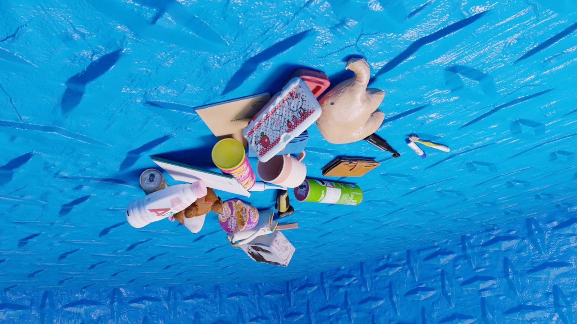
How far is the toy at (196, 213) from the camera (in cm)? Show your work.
Edges: (172, 220), (212, 188)
True size across the view ~ 14.9 cm
Apparent size = sqrt((212 - 172)**2 + (220 - 188)**2) = 51 px
Focal length ~ 410 px
Distance = focal length * true size / apparent size = 410 * 14.9 / 51 = 119.8 cm
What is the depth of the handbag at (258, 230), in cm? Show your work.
Edges: (228, 241), (275, 221)
True size across the view ~ 17.4 cm
Apparent size = sqrt((275 - 228)**2 + (241 - 221)**2) = 51 px
Distance = focal length * true size / apparent size = 410 * 17.4 / 51 = 139.9 cm
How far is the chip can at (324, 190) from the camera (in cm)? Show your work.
Edges: (293, 189), (362, 194)
True size across the view ~ 21.4 cm
Apparent size = sqrt((362 - 293)**2 + (194 - 189)**2) = 69 px
Distance = focal length * true size / apparent size = 410 * 21.4 / 69 = 127.2 cm
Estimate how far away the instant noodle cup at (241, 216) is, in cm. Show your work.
Edges: (218, 216), (259, 216)
True size across the view ~ 13.1 cm
Apparent size = 259 - 218 = 41 px
Distance = focal length * true size / apparent size = 410 * 13.1 / 41 = 131.0 cm
